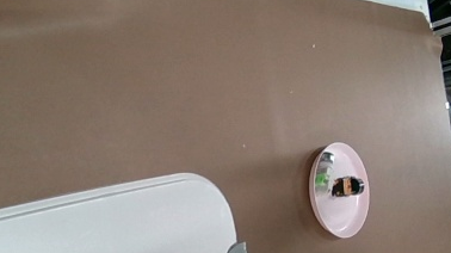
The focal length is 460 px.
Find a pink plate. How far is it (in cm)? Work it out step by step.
Pixel: (340, 216)
Opposite edges: (339, 143), (339, 236)
Size in the image = 236 − 143 = 93 px
True size ≈ 18.0 cm
Depth = focal length × true size / size in the image = 460 × 18.0 / 93 = 89.0 cm
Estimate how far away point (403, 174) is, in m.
1.10
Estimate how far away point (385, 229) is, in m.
1.02
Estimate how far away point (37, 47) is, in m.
0.53
